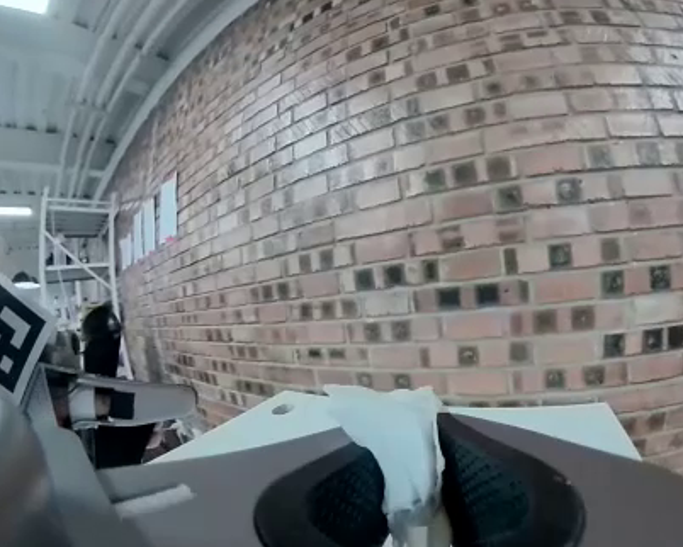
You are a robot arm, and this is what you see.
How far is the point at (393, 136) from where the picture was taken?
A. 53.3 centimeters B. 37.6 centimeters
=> A. 53.3 centimeters
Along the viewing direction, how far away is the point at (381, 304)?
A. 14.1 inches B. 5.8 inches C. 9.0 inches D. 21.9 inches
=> D. 21.9 inches
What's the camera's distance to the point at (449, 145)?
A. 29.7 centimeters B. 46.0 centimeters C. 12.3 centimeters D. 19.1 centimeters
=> B. 46.0 centimeters
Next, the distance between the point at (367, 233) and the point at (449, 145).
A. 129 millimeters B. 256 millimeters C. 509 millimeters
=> B. 256 millimeters
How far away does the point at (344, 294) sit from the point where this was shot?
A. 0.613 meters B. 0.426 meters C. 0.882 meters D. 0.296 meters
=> A. 0.613 meters
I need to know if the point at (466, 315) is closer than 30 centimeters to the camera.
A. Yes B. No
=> B. No
